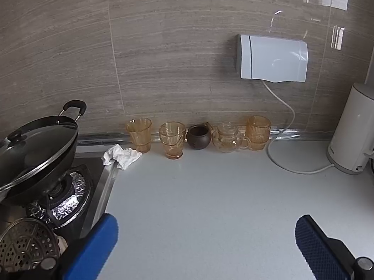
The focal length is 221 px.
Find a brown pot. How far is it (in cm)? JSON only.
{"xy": [198, 137], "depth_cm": 62.2}
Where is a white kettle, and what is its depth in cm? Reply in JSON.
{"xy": [358, 130], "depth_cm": 49.6}
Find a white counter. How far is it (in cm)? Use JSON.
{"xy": [210, 230], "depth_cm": 45.1}
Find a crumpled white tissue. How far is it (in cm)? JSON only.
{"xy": [122, 156], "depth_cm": 58.9}
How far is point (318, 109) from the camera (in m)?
0.648
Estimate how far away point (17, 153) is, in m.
0.392
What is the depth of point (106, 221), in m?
0.099
